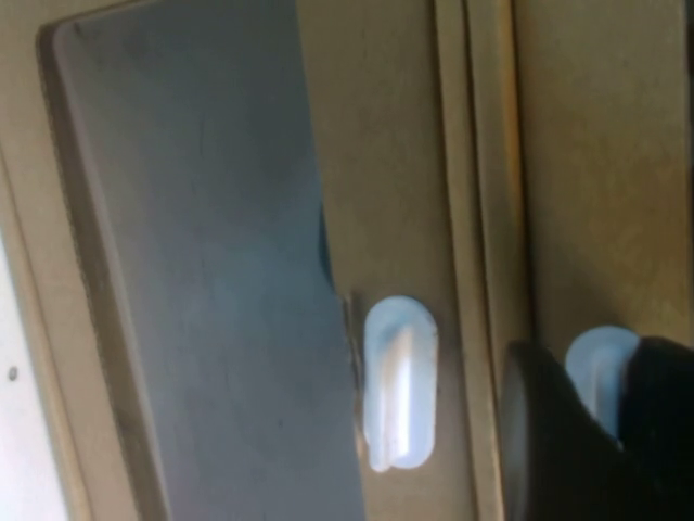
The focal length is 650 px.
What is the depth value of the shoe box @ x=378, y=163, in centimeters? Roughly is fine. Roughly 13cm
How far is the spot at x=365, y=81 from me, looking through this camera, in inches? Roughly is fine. Roughly 5in
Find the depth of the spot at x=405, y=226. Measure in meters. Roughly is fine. Roughly 0.13m
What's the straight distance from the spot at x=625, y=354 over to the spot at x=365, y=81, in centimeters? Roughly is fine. Roughly 7cm
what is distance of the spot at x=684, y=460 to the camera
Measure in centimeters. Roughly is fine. Roughly 10cm
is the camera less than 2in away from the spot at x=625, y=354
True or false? False
